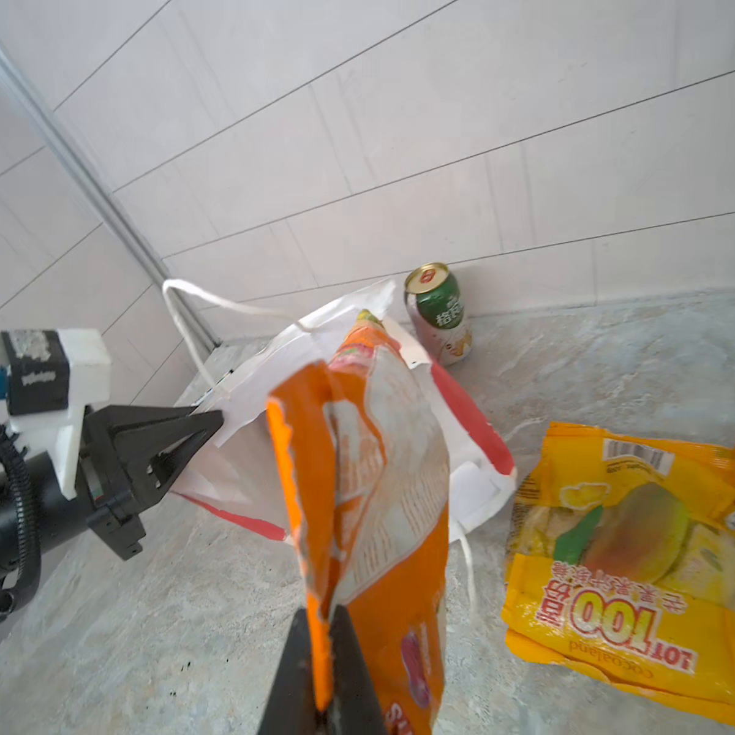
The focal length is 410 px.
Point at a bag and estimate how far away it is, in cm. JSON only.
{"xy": [634, 588], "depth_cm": 25.9}
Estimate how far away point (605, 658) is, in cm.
25.5
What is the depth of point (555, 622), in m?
0.276
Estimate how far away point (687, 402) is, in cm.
37.8
